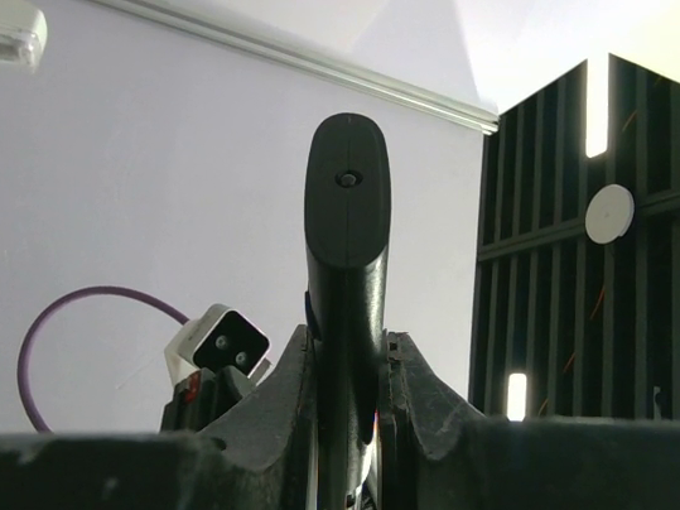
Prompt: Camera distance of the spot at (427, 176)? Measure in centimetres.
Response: 106.7 cm

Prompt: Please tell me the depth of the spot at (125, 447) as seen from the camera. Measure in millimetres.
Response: 34 mm

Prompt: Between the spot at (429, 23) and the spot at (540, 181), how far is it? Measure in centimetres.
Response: 185.1 cm

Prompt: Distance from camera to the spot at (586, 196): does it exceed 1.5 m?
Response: yes

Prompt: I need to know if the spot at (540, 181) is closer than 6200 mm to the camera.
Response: yes

